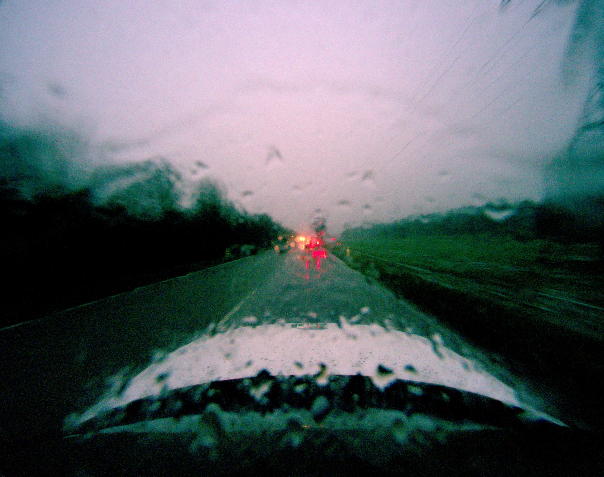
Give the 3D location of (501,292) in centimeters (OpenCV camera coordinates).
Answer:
(826, 233, 958)

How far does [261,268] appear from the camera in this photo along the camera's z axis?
12.5m

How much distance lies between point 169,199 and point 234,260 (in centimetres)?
1421

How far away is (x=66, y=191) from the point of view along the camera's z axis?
31.1 ft

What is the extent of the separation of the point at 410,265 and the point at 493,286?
35.1 feet

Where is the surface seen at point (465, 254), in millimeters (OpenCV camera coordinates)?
(21804, 2400, 31027)

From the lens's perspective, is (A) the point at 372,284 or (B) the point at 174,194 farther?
(B) the point at 174,194

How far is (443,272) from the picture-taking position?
16.1 metres

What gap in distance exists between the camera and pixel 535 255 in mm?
28273

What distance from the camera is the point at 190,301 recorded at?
5696 mm

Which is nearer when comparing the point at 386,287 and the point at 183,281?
the point at 386,287

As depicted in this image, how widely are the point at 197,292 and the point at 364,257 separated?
35.7ft

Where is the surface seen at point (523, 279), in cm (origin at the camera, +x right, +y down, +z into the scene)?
(1125, 217, 1172)

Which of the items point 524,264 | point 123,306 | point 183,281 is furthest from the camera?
point 524,264

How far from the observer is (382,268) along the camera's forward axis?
10144mm

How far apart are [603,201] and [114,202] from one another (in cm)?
3221

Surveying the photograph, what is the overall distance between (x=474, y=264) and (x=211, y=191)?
2527 cm

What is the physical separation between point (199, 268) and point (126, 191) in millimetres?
5673

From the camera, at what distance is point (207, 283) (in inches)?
314

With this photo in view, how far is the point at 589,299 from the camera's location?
8.12 meters

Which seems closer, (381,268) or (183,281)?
(183,281)

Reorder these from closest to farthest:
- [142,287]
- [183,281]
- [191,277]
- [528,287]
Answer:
[142,287] → [183,281] → [191,277] → [528,287]

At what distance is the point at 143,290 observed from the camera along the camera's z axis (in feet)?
23.8
